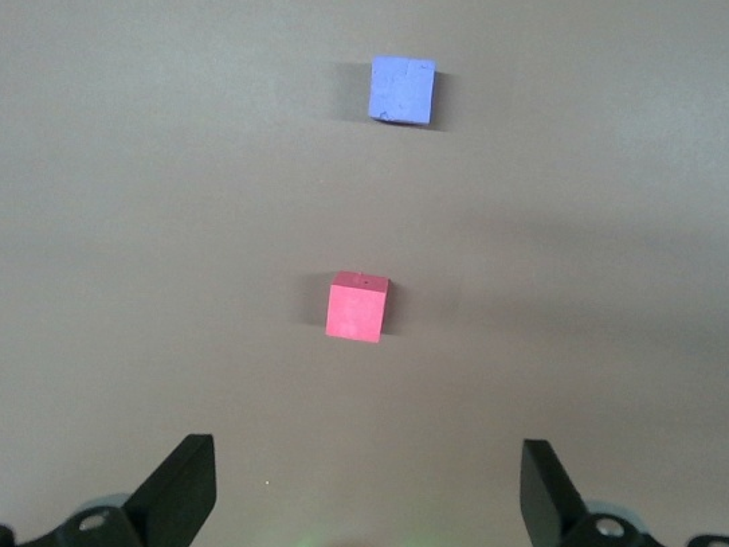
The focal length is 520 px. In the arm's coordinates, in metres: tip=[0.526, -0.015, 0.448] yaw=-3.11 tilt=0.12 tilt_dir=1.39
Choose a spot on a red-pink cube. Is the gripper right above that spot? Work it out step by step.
Red-pink cube: at (357, 296)
Where the gripper would land: (402, 247)
Gap right in the image ≈ -0.047 m
Gap up in the image ≈ -0.045 m
Image right, in the arm's axes = (cos(yaw), sin(yaw)) = (cos(-3.11), sin(-3.11)) = (-1.000, -0.032)
Image up, in the arm's axes = (-sin(yaw), cos(yaw)) = (0.032, -1.000)
Move = gap right × image right + gap up × image up = -0.047 × (-1.000, -0.032) + (-0.045) × (0.032, -1.000) = (0.046, 0.047) m
New position = tip + move = (0.526, -0.015) + (0.046, 0.047) = (0.572, 0.032) m
Length of the move = √(0.046² + 0.047²) = 0.066 m
Lined up (within 0.02 m)? 0.066 ≥ 0.02, so no
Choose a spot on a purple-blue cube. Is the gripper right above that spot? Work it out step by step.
Purple-blue cube: at (402, 81)
Where the gripper would land: (402, 247)
Gap right in the image ≈ 0.004 m
Gap up in the image ≈ 0.175 m
Image right, in the arm's axes = (cos(yaw), sin(yaw)) = (cos(-3.11), sin(-3.11)) = (-1.000, -0.032)
Image up, in the arm's axes = (-sin(yaw), cos(yaw)) = (0.032, -1.000)
Move = gap right × image right + gap up × image up = 0.004 × (-1.000, -0.032) + 0.175 × (0.032, -1.000) = (0.002, -0.175) m
New position = tip + move = (0.526, -0.015) + (0.002, -0.175) = (0.528, -0.190) m
Length of the move = √(0.002² + (-0.175)²) = 0.175 m
Lined up (within 0.02 m)? 0.175 ≥ 0.02, so no
